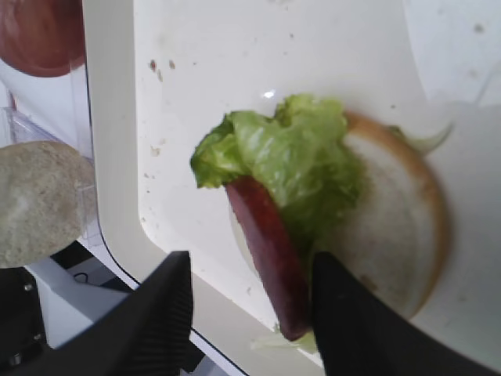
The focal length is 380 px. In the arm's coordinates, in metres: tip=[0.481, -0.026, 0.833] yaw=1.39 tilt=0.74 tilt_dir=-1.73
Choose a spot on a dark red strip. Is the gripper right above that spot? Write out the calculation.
Dark red strip: at (271, 250)
Where the gripper would land: (258, 277)
Offset right in the picture ~ 0.003 m
Offset up in the picture ~ 0.012 m
Picture right, in the arm's axes = (cos(yaw), sin(yaw)) = (cos(1.39), sin(1.39)) = (0.180, 0.984)
Picture up, in the arm's axes = (-sin(yaw), cos(yaw)) = (-0.984, 0.180)
Move = offset right * picture right + offset up * picture up = 0.003 * (0.180, 0.984) + 0.012 * (-0.984, 0.180) = (-0.011, 0.005) m
Goal = tip + move = (0.481, -0.026) + (-0.011, 0.005) = (0.470, -0.021) m
Length of the move = sqrt((-0.011)**2 + 0.005**2) = 0.012 m
Lined up (within 0.02 m)? 0.012 < 0.02, so yes
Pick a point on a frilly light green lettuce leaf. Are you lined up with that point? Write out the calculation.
Frilly light green lettuce leaf: at (286, 152)
Where the gripper would land: (258, 277)
Offset right in the picture ~ -0.001 m
Offset up in the picture ~ 0.038 m
Picture right, in the arm's axes = (cos(yaw), sin(yaw)) = (cos(1.39), sin(1.39)) = (0.180, 0.984)
Picture up, in the arm's axes = (-sin(yaw), cos(yaw)) = (-0.984, 0.180)
Move = offset right * picture right + offset up * picture up = -0.001 * (0.180, 0.984) + 0.038 * (-0.984, 0.180) = (-0.038, 0.006) m
Goal = tip + move = (0.481, -0.026) + (-0.038, 0.006) = (0.443, -0.020) m
Length of the move = sqrt((-0.038)**2 + 0.006**2) = 0.038 m
Lined up (within 0.02 m)? 0.038 >= 0.02, so no
